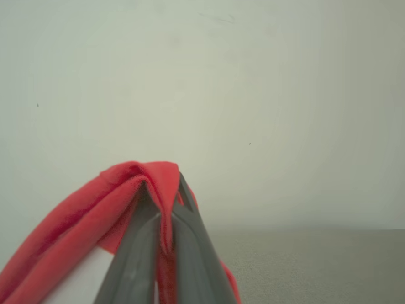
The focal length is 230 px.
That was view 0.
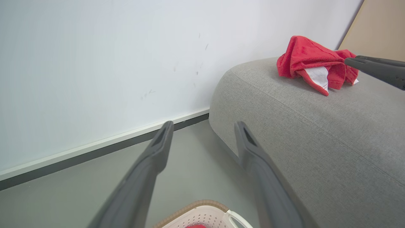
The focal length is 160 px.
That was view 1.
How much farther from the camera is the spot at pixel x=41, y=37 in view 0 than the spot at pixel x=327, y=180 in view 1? 16.8 centimetres
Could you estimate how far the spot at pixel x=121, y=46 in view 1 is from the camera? 38.6 centimetres
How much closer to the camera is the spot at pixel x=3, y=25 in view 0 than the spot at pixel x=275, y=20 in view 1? 20.0 centimetres
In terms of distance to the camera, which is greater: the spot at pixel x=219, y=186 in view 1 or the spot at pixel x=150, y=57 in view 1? The spot at pixel x=219, y=186 in view 1
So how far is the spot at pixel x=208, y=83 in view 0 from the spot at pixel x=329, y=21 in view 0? 31.3 centimetres
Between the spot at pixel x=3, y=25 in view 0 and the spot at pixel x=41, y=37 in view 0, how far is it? 7.9 centimetres
